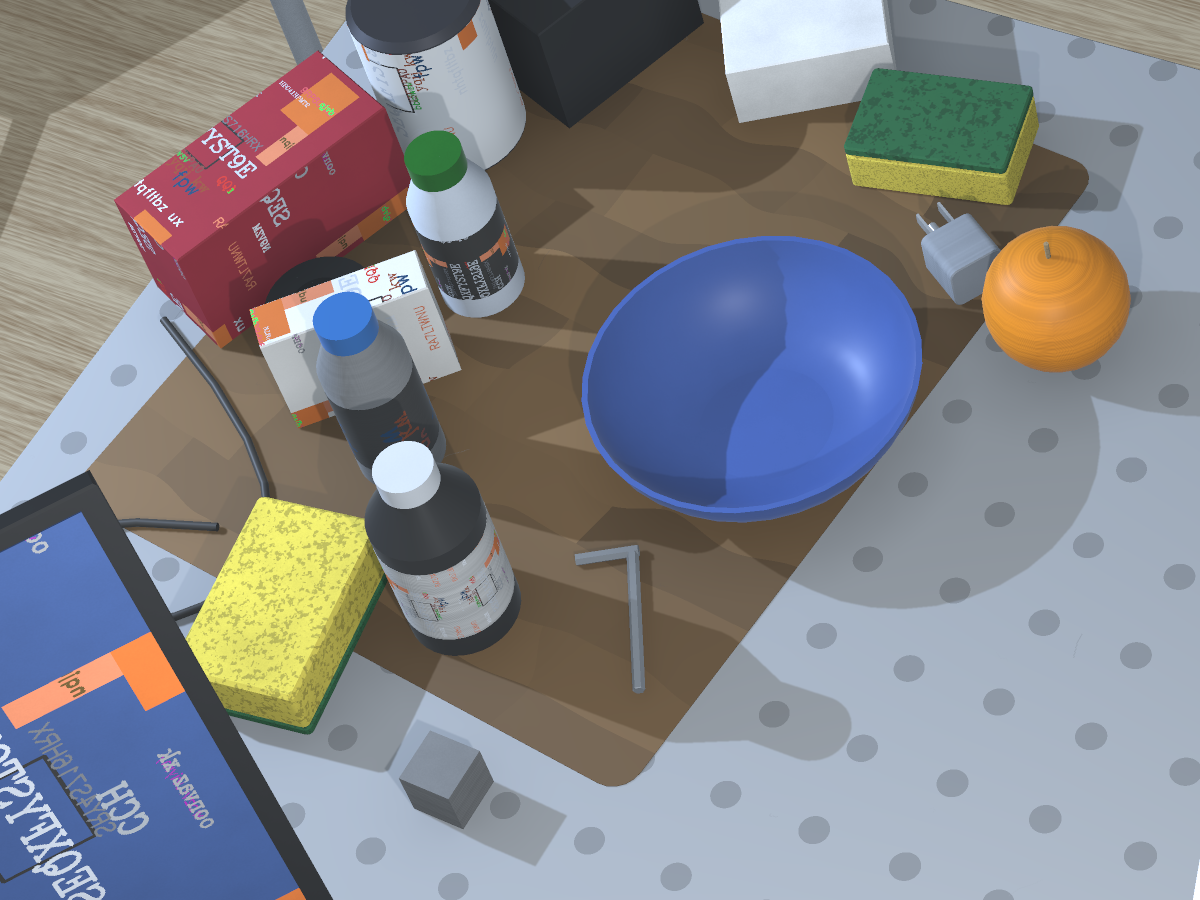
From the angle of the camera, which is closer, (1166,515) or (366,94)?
(1166,515)

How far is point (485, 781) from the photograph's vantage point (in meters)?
1.673

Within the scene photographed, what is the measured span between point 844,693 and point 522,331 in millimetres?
293

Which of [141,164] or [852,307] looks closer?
[852,307]

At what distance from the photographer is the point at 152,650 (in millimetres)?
1269

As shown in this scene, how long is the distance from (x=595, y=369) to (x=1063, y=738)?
306 millimetres

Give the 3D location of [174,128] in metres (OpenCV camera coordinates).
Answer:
(-0.402, -0.304, 3.323)

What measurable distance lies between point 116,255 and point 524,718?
162.9 centimetres

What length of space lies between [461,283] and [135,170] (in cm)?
152.7

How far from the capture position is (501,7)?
1875 millimetres

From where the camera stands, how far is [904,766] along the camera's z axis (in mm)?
1637

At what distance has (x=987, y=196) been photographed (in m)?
1.817

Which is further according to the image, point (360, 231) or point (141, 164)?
point (141, 164)

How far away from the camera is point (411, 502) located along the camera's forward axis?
5.404 feet

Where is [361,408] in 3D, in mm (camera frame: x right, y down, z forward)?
(-118, -21, 1742)

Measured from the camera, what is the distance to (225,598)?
1.735 metres

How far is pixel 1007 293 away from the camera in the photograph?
5.615ft

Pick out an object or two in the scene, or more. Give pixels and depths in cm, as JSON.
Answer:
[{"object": "hex key", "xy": [633, 603], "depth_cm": 171.7}, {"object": "sponge", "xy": [942, 136], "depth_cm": 181.4}]
